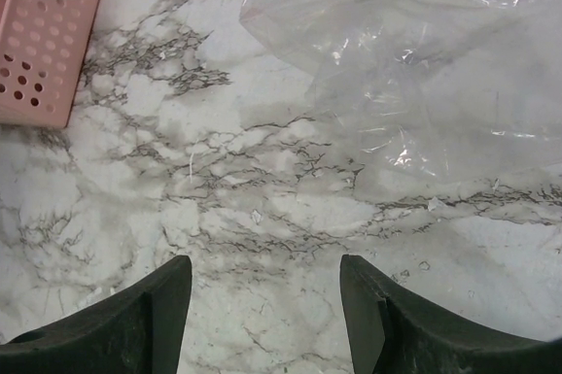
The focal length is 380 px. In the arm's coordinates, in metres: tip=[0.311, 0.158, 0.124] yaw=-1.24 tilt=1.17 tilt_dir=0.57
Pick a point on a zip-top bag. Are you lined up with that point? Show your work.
Zip-top bag: pixel (427, 77)
Spot straight below the gripper: (351, 276)
Offset right in the picture ≈ 0.056 m
Offset up in the picture ≈ 0.121 m
Picture right, in the arm's axes = (cos(yaw), sin(yaw)) = (cos(-1.24), sin(-1.24)) = (0.325, -0.946)
Picture up, in the arm's axes = (-sin(yaw), cos(yaw)) = (0.946, 0.325)
Move = offset right × picture right + offset up × picture up = 0.056 × (0.325, -0.946) + 0.121 × (0.946, 0.325) = (0.133, -0.014) m
Target = tip + move = (0.311, 0.158) + (0.133, -0.014) = (0.444, 0.144) m
Distance to move = √(0.133² + (-0.014)²) = 0.134 m
Lined up (within 0.02 m)? 0.134 ≥ 0.02, so no
